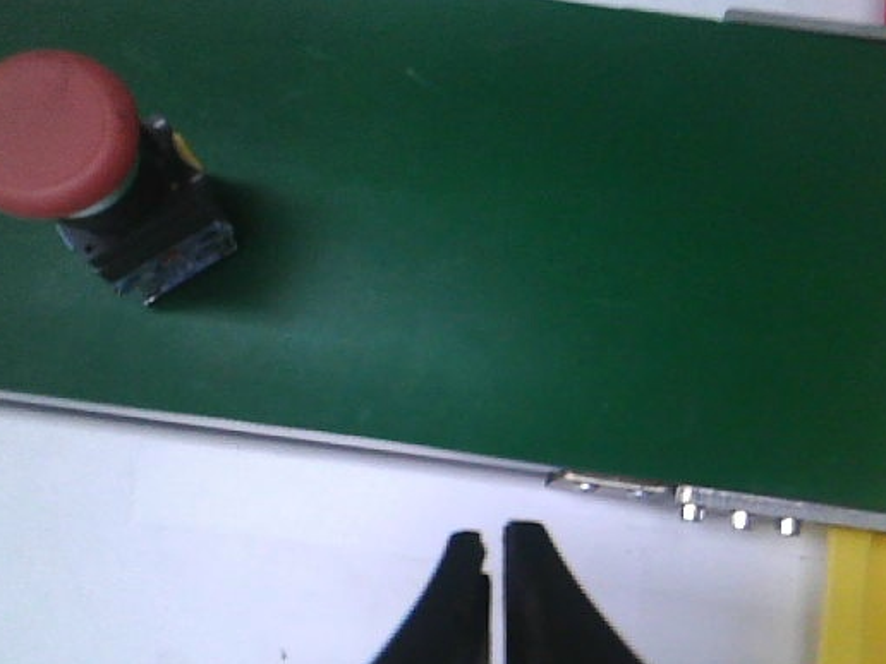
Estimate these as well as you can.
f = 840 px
Q: Check: the red button near column 45, row 126 lies to the left of the end effector?
A: Yep
Q: In the wrist cam, what up/down offset separates the end effector's pointing axis from the red button near column 45, row 126?
A: Up 5.4 centimeters
Q: By how much should the gripper move forward to bring its tips level with the red button near column 45, row 126?
A: 8.8 centimeters
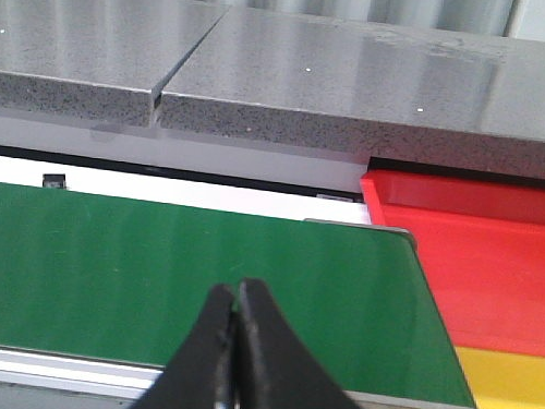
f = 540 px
Q: Check: the yellow tray near column 532, row 397 lies to the left of the end effector?
A: Nope
Q: In the wrist cam, what up/down offset separates the end effector's pointing axis from the yellow tray near column 532, row 397?
A: Down 17.5 centimeters
Q: By how much should the gripper move forward to bring its tips level with the green conveyor belt near column 3, row 265?
A: 16.8 centimeters
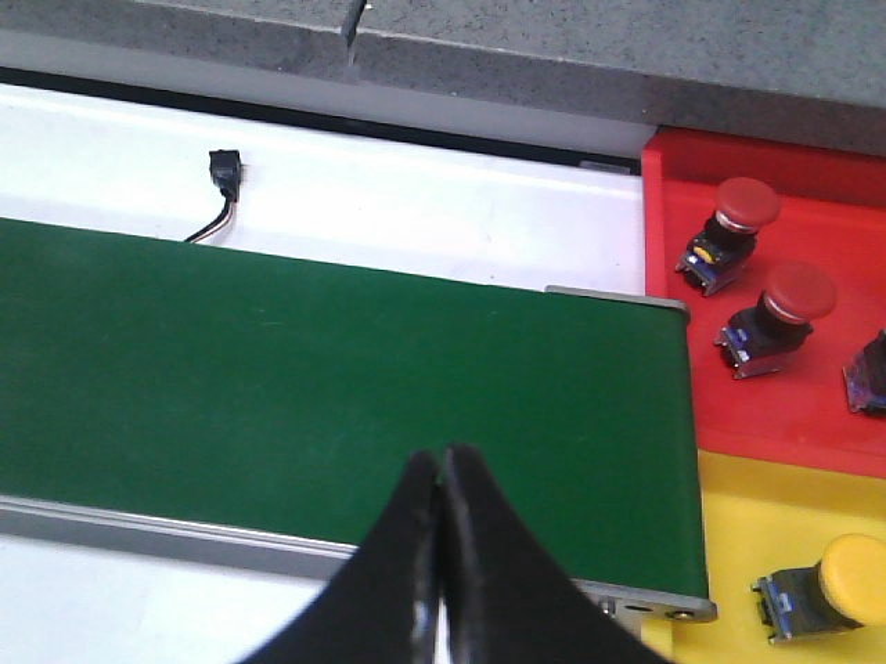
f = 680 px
Q: Check: the yellow tray near column 773, row 515 lies to the left of the end effector?
A: Nope
Q: In the wrist cam, what up/down offset separates the end effector's pointing axis from the yellow tray near column 773, row 515?
A: Down 16.2 centimeters
Q: By how much should the gripper move forward to bring its tips level with the yellow tray near column 773, row 515?
A: 21.6 centimeters
